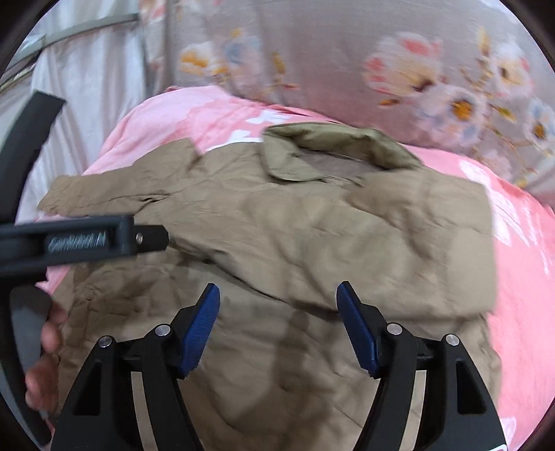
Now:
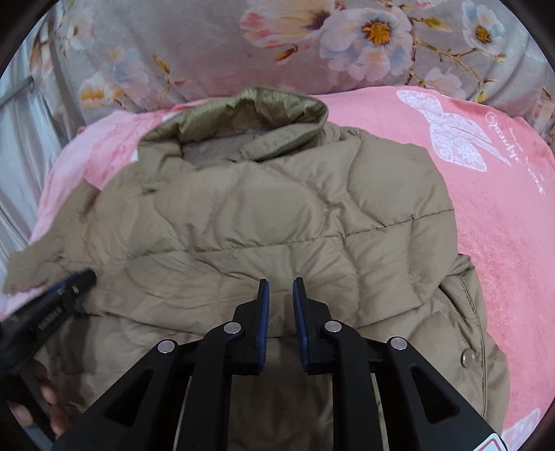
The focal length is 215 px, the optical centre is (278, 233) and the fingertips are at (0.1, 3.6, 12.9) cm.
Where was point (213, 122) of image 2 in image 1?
[337, 142]
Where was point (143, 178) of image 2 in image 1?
[271, 165]
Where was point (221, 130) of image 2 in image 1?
[335, 149]
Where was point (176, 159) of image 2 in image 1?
[302, 160]
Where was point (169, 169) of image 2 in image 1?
[298, 167]
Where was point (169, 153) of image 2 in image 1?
[295, 153]
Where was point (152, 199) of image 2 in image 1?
[296, 192]
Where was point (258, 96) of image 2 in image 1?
[380, 139]
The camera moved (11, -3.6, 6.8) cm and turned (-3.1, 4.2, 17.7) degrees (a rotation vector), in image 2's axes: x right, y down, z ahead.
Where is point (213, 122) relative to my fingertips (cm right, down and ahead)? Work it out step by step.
Match in image 1: (337, 142)
Lens distortion: too large to triangulate
Estimated depth: about 26.2 cm
Right of the camera: about -9.1 cm
Down from the camera: about -15.5 cm
From the fingertips = (right, down, depth) - fingertips = (-9.1, -15.5, 26.2) - (0.1, 3.6, 12.9) = (-9.2, -19.1, 13.3) cm
Between the fingers? no
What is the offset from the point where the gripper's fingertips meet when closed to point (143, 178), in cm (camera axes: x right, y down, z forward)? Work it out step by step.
Match in image 1: (271, 165)
Lens distortion: too large to triangulate
Estimated depth: about 23.6 cm
Right of the camera: about -17.8 cm
Down from the camera: about -7.2 cm
From the fingertips = (right, down, depth) - fingertips = (-17.8, -7.2, 23.6) - (0.1, 3.6, 12.9) = (-17.9, -10.8, 10.7) cm
Between the fingers? no
